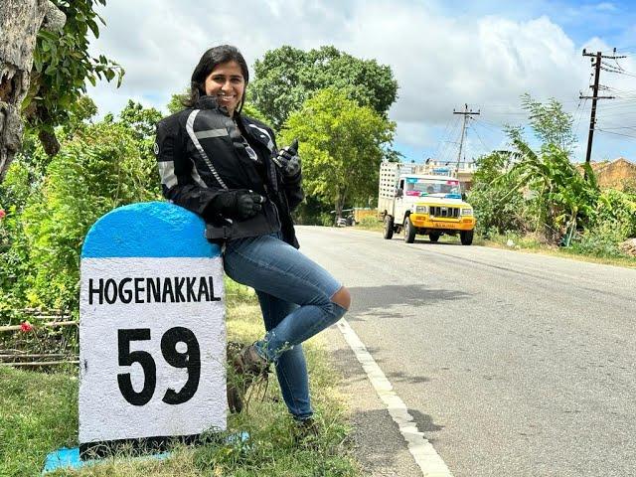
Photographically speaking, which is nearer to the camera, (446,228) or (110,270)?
(110,270)

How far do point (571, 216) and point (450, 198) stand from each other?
3979 millimetres

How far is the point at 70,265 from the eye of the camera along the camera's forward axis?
19.4ft

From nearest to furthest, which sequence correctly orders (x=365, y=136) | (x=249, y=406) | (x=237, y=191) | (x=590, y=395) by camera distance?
(x=237, y=191) → (x=249, y=406) → (x=590, y=395) → (x=365, y=136)

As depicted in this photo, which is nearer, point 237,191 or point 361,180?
point 237,191

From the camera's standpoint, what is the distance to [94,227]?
3.26m

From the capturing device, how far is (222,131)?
3.18 metres

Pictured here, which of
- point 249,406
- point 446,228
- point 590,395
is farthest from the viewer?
point 446,228

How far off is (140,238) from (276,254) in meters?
0.63

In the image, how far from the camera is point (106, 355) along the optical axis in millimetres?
3230

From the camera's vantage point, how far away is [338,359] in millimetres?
6152

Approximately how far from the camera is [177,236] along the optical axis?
10.9 feet

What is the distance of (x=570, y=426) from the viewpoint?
4.28 meters

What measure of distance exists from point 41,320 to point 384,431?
327cm

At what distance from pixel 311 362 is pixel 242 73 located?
2.86 m

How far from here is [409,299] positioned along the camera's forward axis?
984cm

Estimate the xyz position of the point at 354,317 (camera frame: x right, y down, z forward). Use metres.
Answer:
(0.43, 0.94, 8.48)

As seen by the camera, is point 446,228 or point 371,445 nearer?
point 371,445

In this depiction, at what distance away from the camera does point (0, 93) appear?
9.46ft

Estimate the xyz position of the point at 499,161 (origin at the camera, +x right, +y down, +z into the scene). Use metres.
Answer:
(8.13, -3.45, 31.83)

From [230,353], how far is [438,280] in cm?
886

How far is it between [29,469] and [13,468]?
0.07 m

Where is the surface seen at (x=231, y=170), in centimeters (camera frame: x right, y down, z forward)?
(-40, -31, 323)
